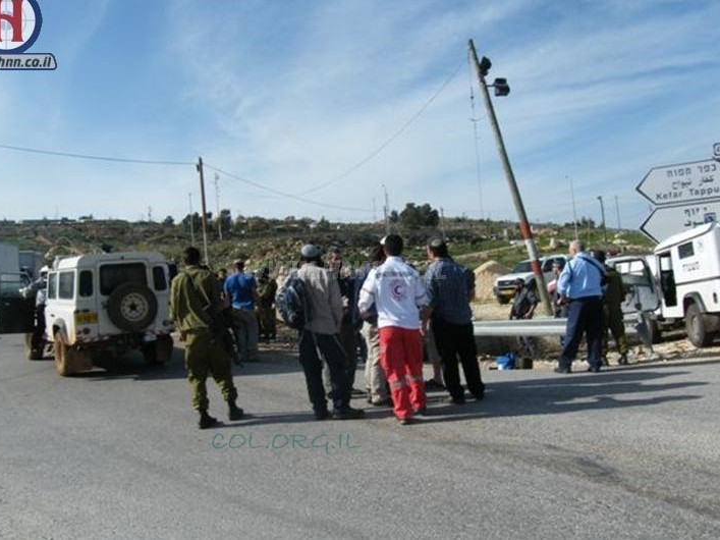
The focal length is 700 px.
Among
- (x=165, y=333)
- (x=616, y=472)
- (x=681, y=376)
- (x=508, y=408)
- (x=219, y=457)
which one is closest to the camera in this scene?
(x=616, y=472)

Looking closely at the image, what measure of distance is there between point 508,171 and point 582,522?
15325 millimetres

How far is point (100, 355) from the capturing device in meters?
13.5

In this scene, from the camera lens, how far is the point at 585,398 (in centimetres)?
768

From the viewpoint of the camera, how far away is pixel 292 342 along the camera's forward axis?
55.8 ft

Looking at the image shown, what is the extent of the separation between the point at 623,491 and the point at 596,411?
2.33 metres

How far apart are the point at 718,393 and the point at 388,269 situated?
3.85 meters

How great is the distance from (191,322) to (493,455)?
3.52m

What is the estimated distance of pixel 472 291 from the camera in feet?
25.5

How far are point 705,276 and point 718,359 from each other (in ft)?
10.3

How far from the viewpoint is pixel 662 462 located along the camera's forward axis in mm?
5390

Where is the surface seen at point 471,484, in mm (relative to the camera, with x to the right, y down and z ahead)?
(805, 1556, 5100)

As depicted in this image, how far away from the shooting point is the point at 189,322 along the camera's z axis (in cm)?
751

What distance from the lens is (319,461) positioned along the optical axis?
591cm

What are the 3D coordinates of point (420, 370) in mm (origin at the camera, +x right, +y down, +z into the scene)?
(607, 1015, 7096)

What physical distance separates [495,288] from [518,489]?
23.2 m

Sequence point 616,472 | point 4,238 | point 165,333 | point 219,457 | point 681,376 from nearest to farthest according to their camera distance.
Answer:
point 616,472 < point 219,457 < point 681,376 < point 165,333 < point 4,238

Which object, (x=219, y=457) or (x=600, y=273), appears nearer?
(x=219, y=457)

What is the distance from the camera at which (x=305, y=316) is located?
7193 mm

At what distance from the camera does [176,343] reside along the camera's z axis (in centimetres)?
1708

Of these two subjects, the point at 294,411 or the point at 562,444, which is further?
the point at 294,411

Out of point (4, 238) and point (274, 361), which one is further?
point (4, 238)

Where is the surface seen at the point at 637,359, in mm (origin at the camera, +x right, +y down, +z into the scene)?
(4708, 1516, 12009)
